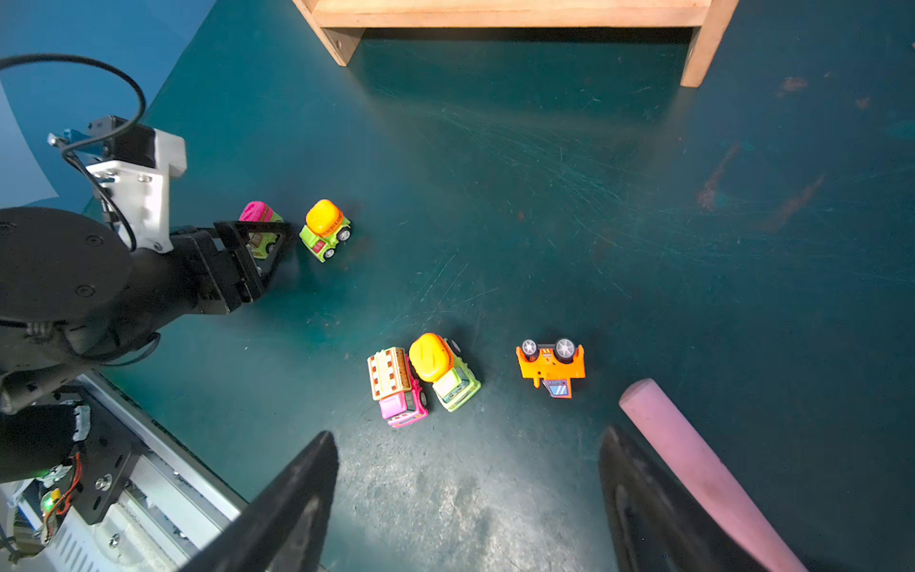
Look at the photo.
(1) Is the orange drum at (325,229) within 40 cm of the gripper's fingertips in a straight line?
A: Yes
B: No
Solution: A: Yes
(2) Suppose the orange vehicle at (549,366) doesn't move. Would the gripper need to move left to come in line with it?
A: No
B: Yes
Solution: A: No
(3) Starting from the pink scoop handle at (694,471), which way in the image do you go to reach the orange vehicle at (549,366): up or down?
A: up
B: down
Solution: A: up
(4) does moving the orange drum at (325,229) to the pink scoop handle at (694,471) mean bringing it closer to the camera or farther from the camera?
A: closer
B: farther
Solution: A: closer
